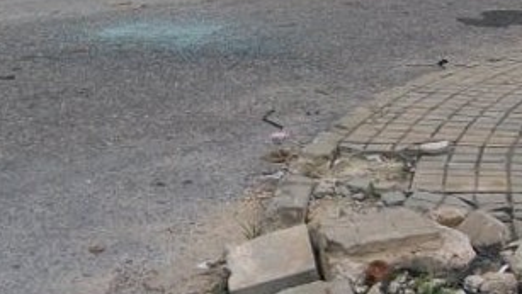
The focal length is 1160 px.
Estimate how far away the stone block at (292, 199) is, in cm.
509.8
